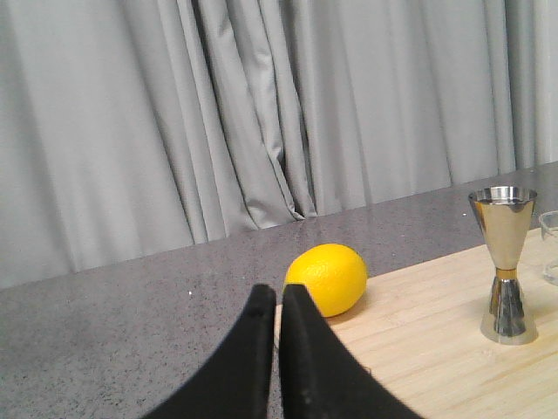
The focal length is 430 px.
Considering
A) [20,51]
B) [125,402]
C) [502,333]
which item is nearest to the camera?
[502,333]

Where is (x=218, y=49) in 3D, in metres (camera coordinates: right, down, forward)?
(-0.099, -0.229, 0.696)

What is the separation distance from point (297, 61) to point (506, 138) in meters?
0.472

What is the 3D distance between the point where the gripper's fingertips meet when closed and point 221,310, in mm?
406

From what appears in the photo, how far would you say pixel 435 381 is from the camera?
0.307 meters

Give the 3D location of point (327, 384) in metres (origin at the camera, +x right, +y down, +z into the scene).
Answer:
(0.008, 0.032, 0.071)

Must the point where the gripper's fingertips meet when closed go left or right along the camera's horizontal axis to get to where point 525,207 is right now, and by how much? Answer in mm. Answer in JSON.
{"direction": "right", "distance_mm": 177}

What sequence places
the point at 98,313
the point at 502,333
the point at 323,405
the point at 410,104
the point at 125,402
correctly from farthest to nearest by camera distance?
the point at 410,104 → the point at 98,313 → the point at 125,402 → the point at 502,333 → the point at 323,405

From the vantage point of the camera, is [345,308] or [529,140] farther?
[529,140]

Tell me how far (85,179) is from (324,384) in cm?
72.2

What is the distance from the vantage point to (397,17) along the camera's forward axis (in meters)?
0.773

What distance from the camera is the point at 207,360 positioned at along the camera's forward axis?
7.9 cm

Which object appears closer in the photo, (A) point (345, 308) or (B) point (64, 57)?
(A) point (345, 308)

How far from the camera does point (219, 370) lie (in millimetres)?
75

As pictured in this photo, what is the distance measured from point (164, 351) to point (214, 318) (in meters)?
0.068

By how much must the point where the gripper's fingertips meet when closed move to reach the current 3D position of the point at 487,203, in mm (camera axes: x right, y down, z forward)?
(153, -24, 201)

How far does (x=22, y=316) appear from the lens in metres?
0.572

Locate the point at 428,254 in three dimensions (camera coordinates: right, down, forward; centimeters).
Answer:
(19.5, 8.2, 56.6)

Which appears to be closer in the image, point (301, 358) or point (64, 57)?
point (301, 358)

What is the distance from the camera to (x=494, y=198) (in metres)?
0.340

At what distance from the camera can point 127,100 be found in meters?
0.685

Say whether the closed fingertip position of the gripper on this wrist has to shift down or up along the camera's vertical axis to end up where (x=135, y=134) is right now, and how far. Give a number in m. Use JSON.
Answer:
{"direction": "up", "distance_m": 0.124}

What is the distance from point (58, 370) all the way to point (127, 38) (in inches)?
19.11

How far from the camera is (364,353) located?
0.349 metres

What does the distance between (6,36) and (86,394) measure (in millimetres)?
550

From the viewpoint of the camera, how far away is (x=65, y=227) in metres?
0.714

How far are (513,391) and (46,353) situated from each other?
1.466 ft
